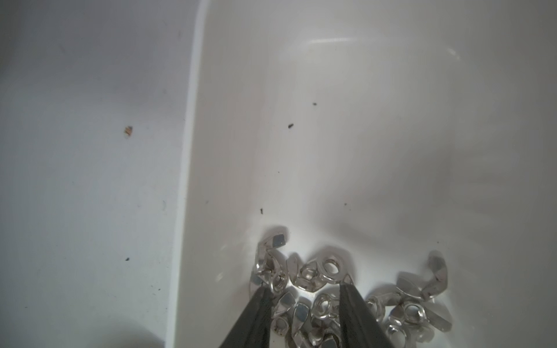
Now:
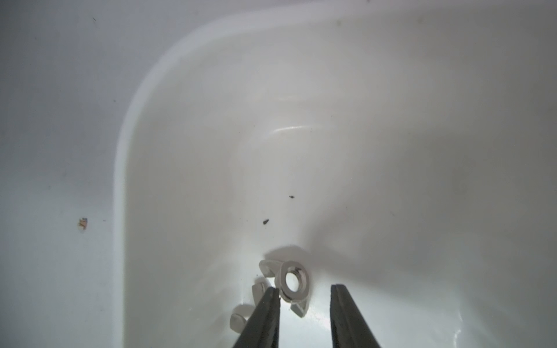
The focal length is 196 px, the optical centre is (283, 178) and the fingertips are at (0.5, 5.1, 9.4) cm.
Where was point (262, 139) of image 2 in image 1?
[298, 49]
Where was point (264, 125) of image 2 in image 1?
[302, 35]
